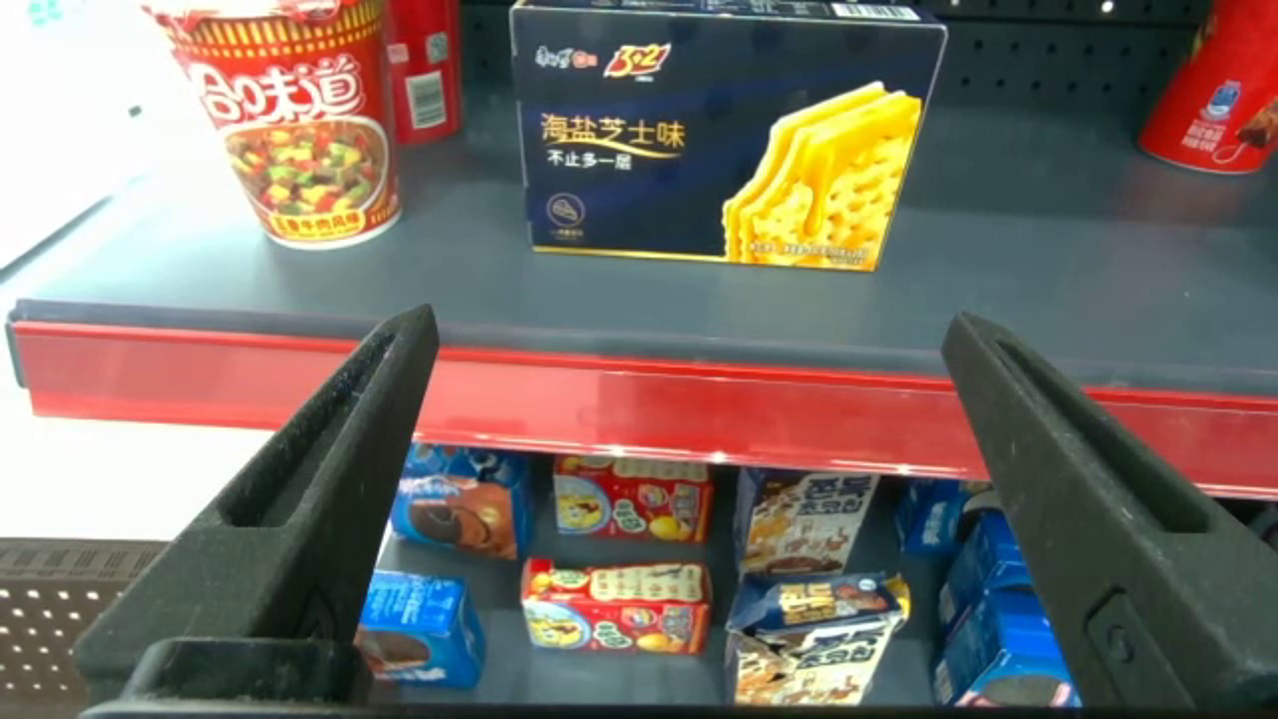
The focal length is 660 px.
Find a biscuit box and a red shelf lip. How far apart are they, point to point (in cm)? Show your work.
Biscuit box: at (721, 112), depth ≈ 24.4 cm
Red shelf lip: at (849, 420), depth ≈ 23.7 cm
Gap in the image plane ≈ 12.3 cm
Depth gap = 24.4 - 23.7 = 0.7 cm
Total distance = √(gap in the image plane² + depth gap²) = √(12.3² + 0.7²) = 12.3 cm
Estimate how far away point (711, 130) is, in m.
0.25
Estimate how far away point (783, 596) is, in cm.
42.7
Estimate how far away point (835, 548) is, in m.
0.57
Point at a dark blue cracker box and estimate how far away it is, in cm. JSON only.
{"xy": [1001, 668], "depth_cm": 44.6}
